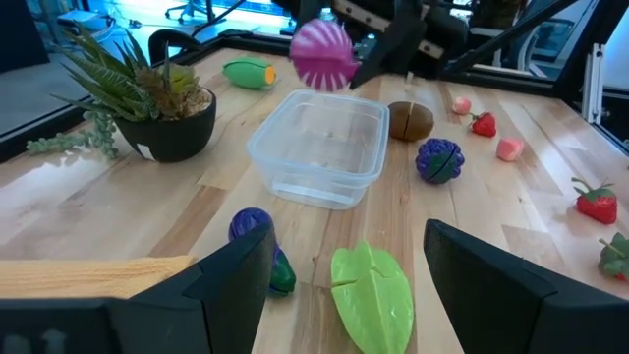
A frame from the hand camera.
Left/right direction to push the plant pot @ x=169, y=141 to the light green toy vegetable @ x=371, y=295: right.
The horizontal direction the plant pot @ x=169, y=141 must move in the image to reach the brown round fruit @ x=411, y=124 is right.
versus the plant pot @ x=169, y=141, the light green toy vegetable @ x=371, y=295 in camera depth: closer
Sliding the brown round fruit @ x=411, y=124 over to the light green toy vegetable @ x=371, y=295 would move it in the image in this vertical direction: down.
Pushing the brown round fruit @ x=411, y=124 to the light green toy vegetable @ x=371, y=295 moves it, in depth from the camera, closer
